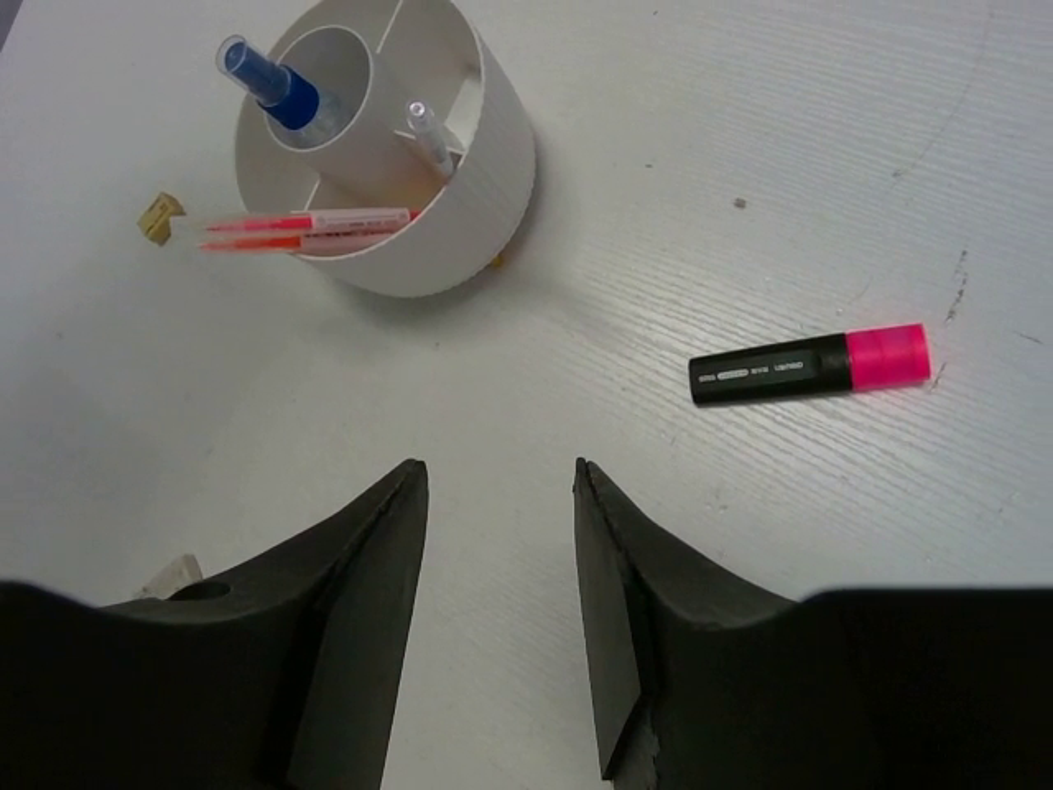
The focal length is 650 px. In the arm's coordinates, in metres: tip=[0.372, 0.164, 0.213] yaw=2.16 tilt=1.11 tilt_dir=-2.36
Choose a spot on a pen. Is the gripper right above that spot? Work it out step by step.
Pen: pixel (422, 122)
Spot straight below the gripper: (655, 505)
Error right in the image ≈ -0.046 m
Error up in the image ≈ 0.125 m
Image right, in the arm's axes = (cos(yaw), sin(yaw)) = (cos(2.16), sin(2.16)) = (-0.556, 0.831)
Image up, in the arm's axes = (-sin(yaw), cos(yaw)) = (-0.831, -0.556)
Move = error right * image right + error up * image up = -0.046 * (-0.556, 0.831) + 0.125 * (-0.831, -0.556) = (-0.078, -0.108) m
New position = tip + move = (0.372, 0.164) + (-0.078, -0.108) = (0.294, 0.056) m
Length of the move = sqrt((-0.078)^2 + (-0.108)^2) = 0.133 m
Lined up (within 0.02 m)? 0.133 >= 0.02, so no
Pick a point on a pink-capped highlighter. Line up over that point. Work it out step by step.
Pink-capped highlighter: pixel (867, 357)
Spot straight below the gripper: (655, 505)
Error right in the image ≈ 0.101 m
Error up in the image ≈ 0.063 m
Image right, in the arm's axes = (cos(yaw), sin(yaw)) = (cos(2.16), sin(2.16)) = (-0.556, 0.831)
Image up, in the arm's axes = (-sin(yaw), cos(yaw)) = (-0.831, -0.556)
Move = error right * image right + error up * image up = 0.101 * (-0.556, 0.831) + 0.063 * (-0.831, -0.556) = (-0.109, 0.049) m
New position = tip + move = (0.372, 0.164) + (-0.109, 0.049) = (0.263, 0.213) m
Length of the move = sqrt((-0.109)^2 + 0.049^2) = 0.120 m
Lined up to begin with (within 0.02 m)? 0.120 >= 0.02, so no
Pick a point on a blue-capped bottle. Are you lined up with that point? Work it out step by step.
Blue-capped bottle: pixel (313, 116)
Spot straight below the gripper: (655, 505)
Error right in the image ≈ -0.125 m
Error up in the image ≈ 0.170 m
Image right, in the arm's axes = (cos(yaw), sin(yaw)) = (cos(2.16), sin(2.16)) = (-0.556, 0.831)
Image up, in the arm's axes = (-sin(yaw), cos(yaw)) = (-0.831, -0.556)
Move = error right * image right + error up * image up = -0.125 * (-0.556, 0.831) + 0.170 * (-0.831, -0.556) = (-0.072, -0.198) m
New position = tip + move = (0.372, 0.164) + (-0.072, -0.198) = (0.300, -0.034) m
Length of the move = sqrt((-0.072)^2 + (-0.198)^2) = 0.211 m
Lined up (within 0.02 m)? 0.211 >= 0.02, so no
